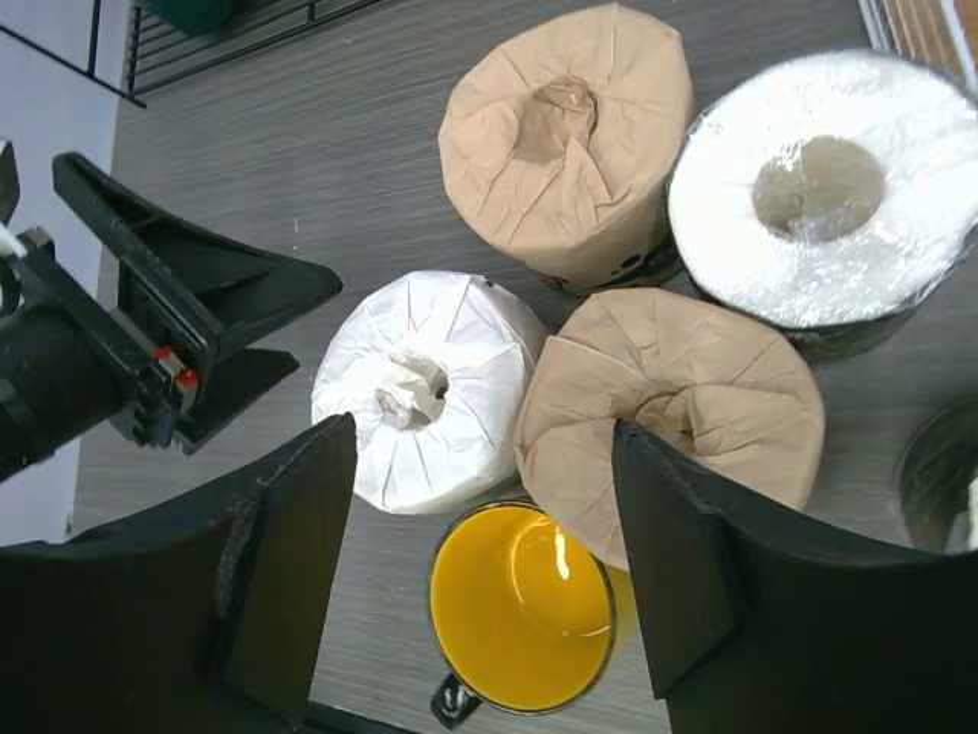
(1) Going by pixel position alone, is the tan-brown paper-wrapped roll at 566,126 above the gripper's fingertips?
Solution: Yes.
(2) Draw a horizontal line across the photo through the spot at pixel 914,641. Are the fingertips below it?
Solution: No.
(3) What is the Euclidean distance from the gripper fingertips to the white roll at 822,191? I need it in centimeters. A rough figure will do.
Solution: The gap between the jaw tips and the white roll at 822,191 is about 15 centimeters.
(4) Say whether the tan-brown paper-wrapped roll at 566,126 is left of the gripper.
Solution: No
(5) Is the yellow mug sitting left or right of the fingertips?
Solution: Relative to my fingers, the yellow mug is on my right.
